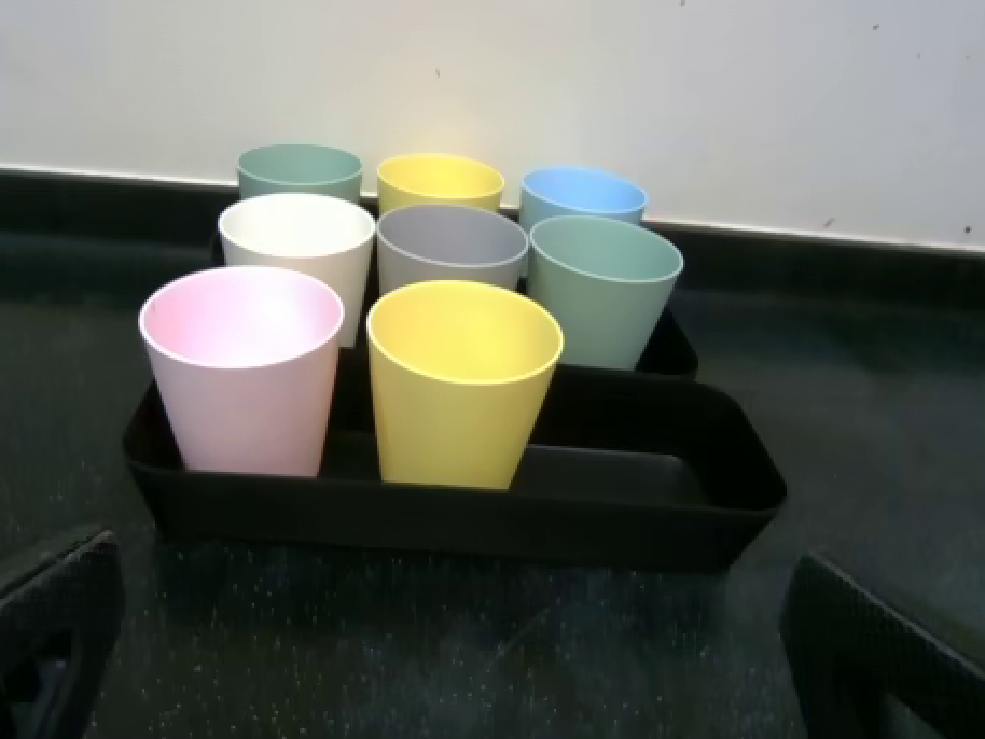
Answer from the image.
Making a two-panel strip of the yellow cup at (466, 341) and the pink cup at (238, 322) arranged as they are in the photo, which panel goes on the right, the yellow cup at (466, 341) or the pink cup at (238, 322)?
the yellow cup
Which way must the camera pan, left or right, for the black tray at (649, 485) to leave the frame without ever passing the middle?
left
If tape were laid horizontally from the left edge of the picture, which would it reach only using more tape, the yellow cup at (466, 341) or the pink cup at (238, 322)?
the yellow cup
Is the left half of the image free of the part of the black tray at (649, 485)?
yes
